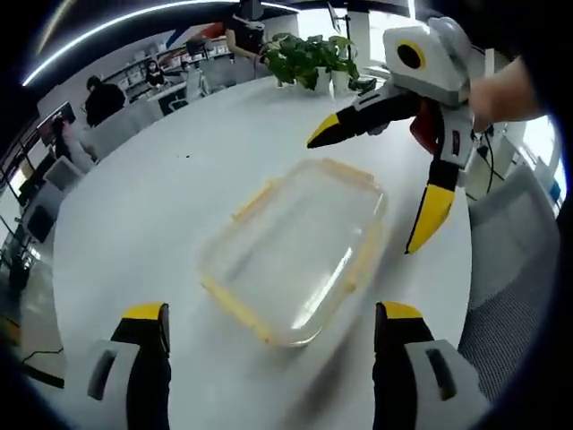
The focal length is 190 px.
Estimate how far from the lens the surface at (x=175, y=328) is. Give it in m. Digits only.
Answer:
0.16
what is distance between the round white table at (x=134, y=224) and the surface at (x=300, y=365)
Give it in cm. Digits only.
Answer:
34
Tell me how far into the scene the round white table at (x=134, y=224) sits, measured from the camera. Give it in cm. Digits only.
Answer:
27
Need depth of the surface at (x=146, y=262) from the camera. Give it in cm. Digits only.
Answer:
22
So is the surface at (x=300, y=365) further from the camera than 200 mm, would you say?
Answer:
No
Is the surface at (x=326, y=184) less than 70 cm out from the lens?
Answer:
Yes
